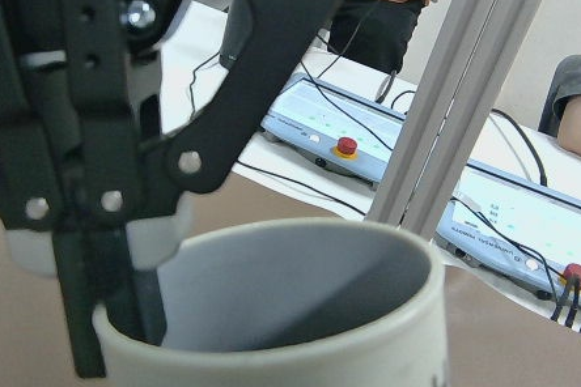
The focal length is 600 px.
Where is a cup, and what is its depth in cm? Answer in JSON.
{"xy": [289, 351], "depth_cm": 10.5}
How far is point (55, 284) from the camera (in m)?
0.48
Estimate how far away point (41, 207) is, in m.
0.14
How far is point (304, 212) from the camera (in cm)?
62.5
